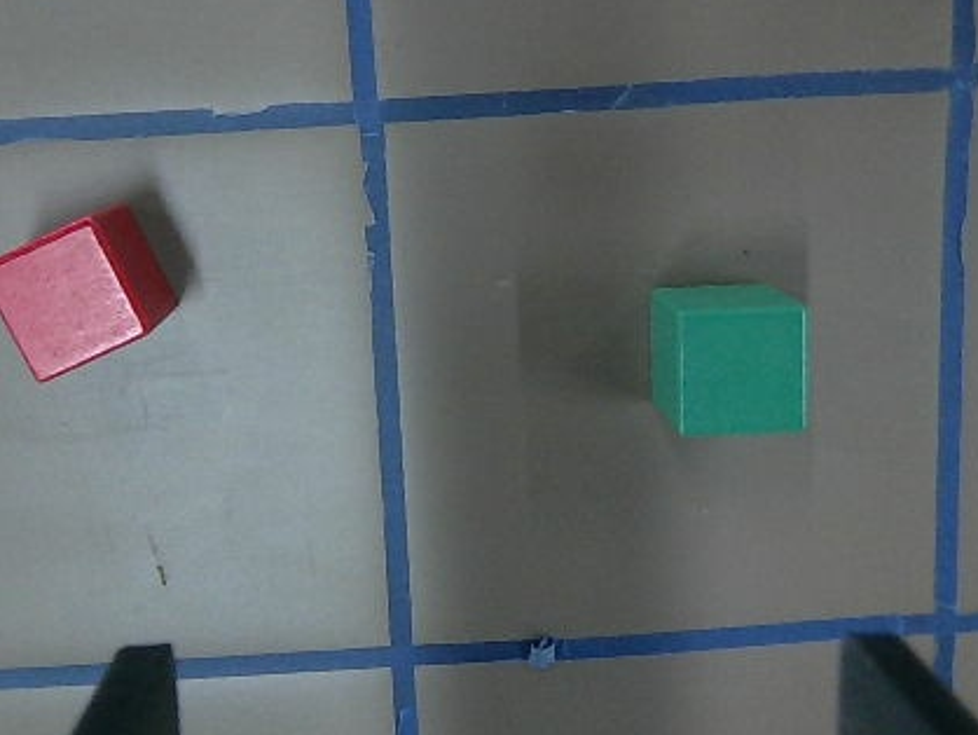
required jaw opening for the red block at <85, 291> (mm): 61
